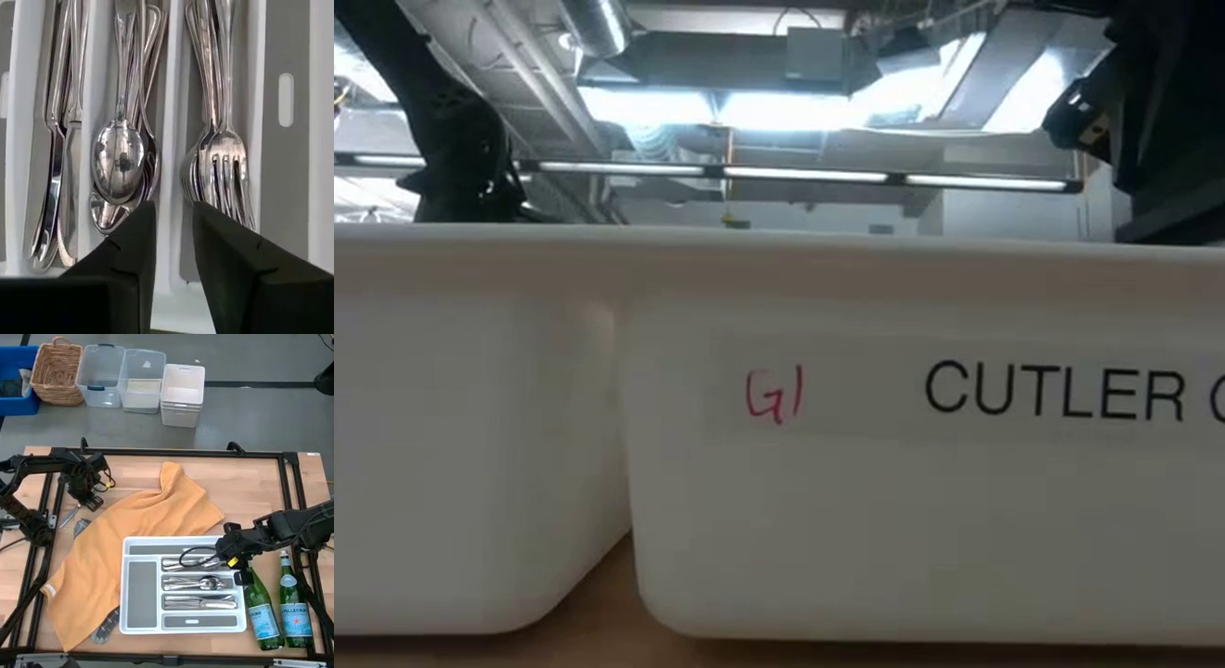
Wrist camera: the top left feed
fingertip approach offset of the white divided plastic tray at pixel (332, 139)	10.8 centimeters
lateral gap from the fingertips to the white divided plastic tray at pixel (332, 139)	right by 12.0 centimeters
